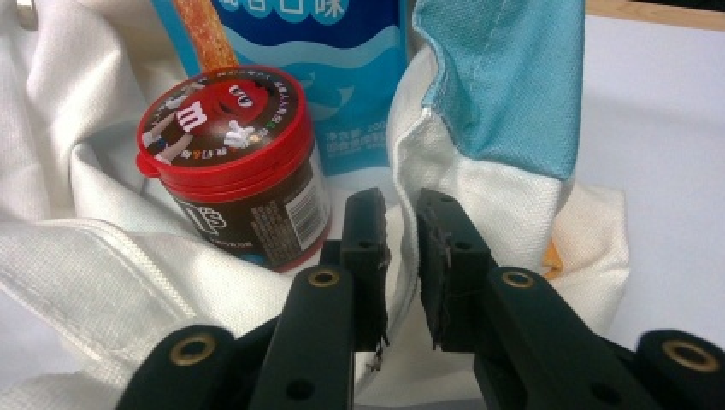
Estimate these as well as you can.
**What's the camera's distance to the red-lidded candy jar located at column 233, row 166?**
12.4 centimetres.

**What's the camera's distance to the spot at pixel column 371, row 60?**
15.7 centimetres.

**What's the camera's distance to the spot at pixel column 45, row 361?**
16.1 centimetres.

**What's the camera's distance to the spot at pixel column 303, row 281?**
7.2 centimetres.

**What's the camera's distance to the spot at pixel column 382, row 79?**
16.6 centimetres.

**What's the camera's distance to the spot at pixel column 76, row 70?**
19.5 centimetres.

